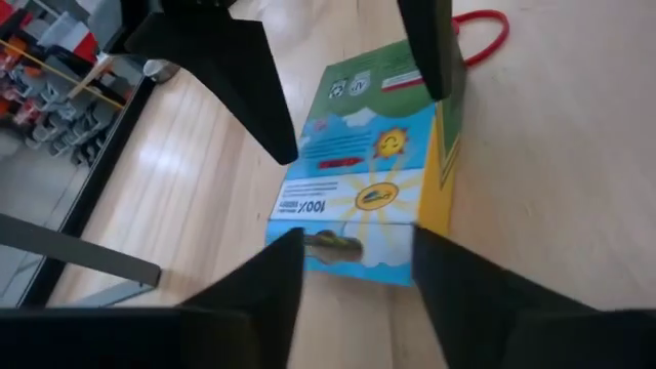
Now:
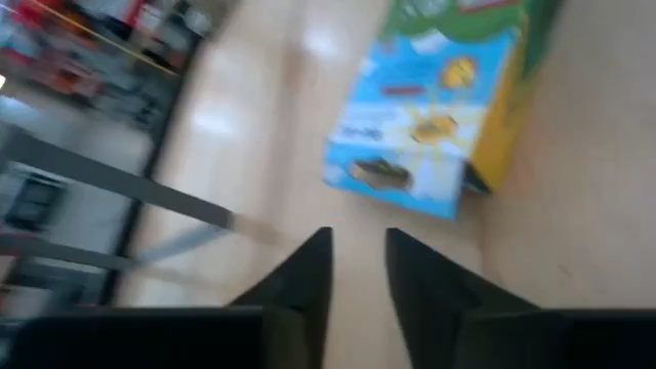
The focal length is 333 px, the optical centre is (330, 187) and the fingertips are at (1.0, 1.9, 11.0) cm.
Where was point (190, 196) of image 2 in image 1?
[112, 250]
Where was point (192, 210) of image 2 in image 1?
[113, 266]
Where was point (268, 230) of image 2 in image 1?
[197, 284]
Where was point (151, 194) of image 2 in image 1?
[69, 249]
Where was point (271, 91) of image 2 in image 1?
[215, 141]
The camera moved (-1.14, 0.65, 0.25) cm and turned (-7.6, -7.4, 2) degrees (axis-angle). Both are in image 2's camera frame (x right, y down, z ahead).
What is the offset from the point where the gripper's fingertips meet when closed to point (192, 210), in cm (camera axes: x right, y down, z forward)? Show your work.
In image 1: (113, 266)
Lens distortion: small, but there's too little parallax to triangulate reliably
Estimated depth ≈ 22.5 cm
Right of the camera = (x - centre x) × depth / focal length = (192 - 330) × 22.5 / 333 = -9.3 cm
Down from the camera = (y - centre y) × depth / focal length = (210 - 187) × 22.5 / 333 = 1.6 cm
From the fingertips = (right, down, depth) - fingertips = (-9.3, 1.6, 22.5) - (1.0, 1.9, 11.0) = (-10.3, -0.3, 11.5) cm
Would closing now pinch that exact spot? no
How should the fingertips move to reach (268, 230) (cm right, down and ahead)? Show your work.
In image 1: (197, 284)
Lens distortion: small
With the camera's turn undone = (197, 284) rotated by (7.6, 7.4, -2) degrees = (250, 238)
Shift in x = 250 - 268 = -18 px
Pixels from centre = 250 - 330 = -80 px
Depth = (focal length × move right - pixels from centre × move ahead) / shift = (333 × (-1.14) - (-80) × 0.25) / (-18) = (-379.62 - (-20)) / (-18) = -359.62 / (-18) = 20.0 cm
Right of the camera = (x - centre x) × depth / focal length = (268 - 330) × 20.0 / 333 = -3.7 cm
Down from the camera = (y - centre y) × depth / focal length = (230 - 187) × 20.0 / 333 = 2.6 cm
From the fingertips = (right, down, depth) - fingertips = (-3.7, 2.6, 20.0) - (1.0, 1.9, 11.0) = (-4.7, 0.7, 9.0) cm
Would closing now pinch that exact spot? no
